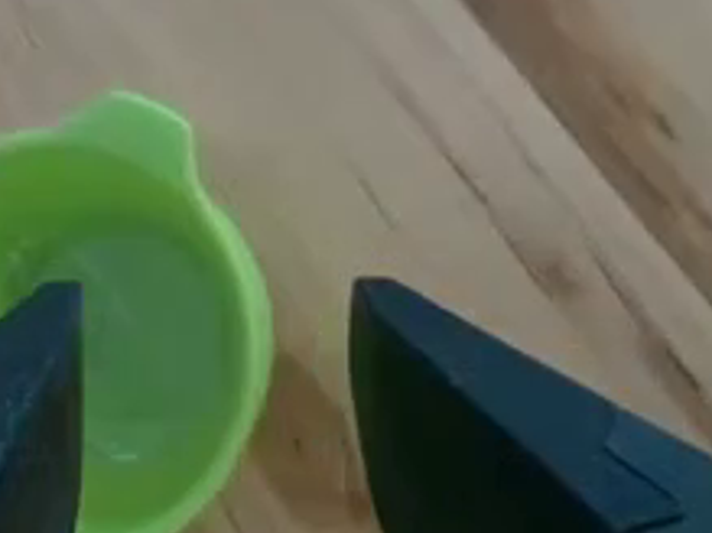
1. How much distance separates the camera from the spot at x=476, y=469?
0.083 meters
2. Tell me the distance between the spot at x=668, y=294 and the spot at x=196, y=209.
0.074 meters
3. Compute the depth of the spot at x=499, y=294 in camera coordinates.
0.182 meters
